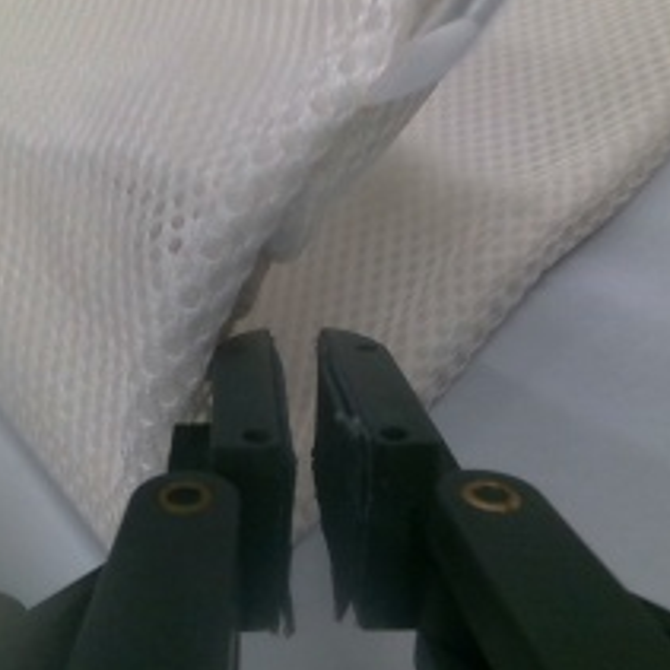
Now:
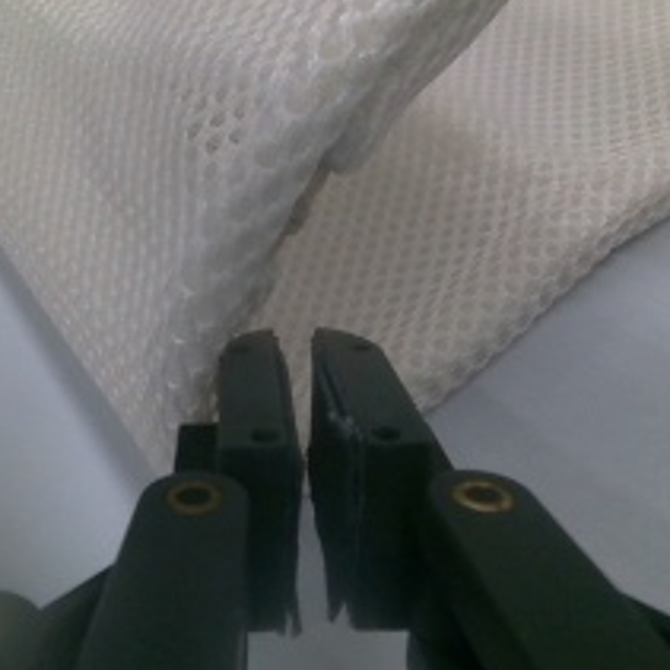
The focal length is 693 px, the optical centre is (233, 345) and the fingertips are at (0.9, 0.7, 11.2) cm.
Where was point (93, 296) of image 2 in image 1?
[58, 388]
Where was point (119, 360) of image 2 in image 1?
[87, 449]
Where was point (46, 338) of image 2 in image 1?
[12, 433]
